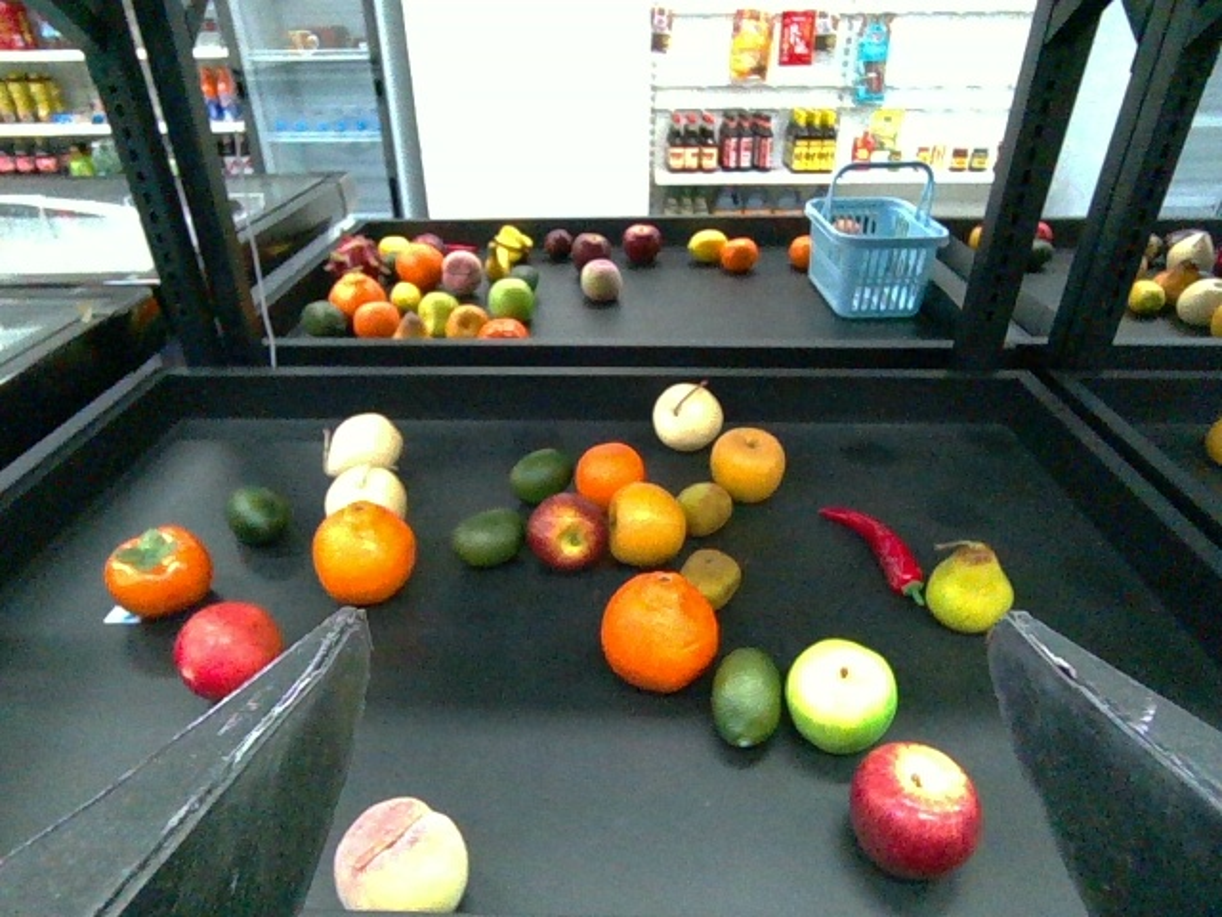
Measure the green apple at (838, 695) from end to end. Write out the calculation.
True size ≈ 8.3 cm
Edges: (789, 671), (890, 721)
Apparent size = √((890 - 789)² + (721 - 671)²) = 113 px
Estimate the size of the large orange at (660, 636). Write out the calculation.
True size ≈ 9.7 cm
Edges: (616, 592), (700, 675)
Apparent size = √((700 - 616)² + (675 - 592)²) = 118 px
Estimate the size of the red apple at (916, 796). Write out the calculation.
True size ≈ 8.4 cm
Edges: (916, 744), (916, 879)
Apparent size = 879 - 744 = 135 px
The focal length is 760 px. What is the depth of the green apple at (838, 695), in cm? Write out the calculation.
Distance = focal length · true size / apparent size = 760 · 8.3 / 113 = 55.8 cm
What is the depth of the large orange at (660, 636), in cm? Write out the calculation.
Distance = focal length · true size / apparent size = 760 · 9.7 / 118 = 62.5 cm
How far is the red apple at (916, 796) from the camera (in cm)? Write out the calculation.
Distance = focal length · true size / apparent size = 760 · 8.4 / 135 = 47.3 cm
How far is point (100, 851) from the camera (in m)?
0.06
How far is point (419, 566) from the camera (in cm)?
79.4
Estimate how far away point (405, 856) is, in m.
0.45
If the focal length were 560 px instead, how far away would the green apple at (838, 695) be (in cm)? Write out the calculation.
Distance = focal length · true size / apparent size = 560 · 8.3 / 113 = 41.1 cm
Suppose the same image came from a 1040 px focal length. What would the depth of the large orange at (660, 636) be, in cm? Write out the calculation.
Distance = focal length · true size / apparent size = 1040 · 9.7 / 118 = 85.5 cm
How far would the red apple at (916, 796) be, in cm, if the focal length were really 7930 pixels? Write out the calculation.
Distance = focal length · true size / apparent size = 7930 · 8.4 / 135 = 493.4 cm
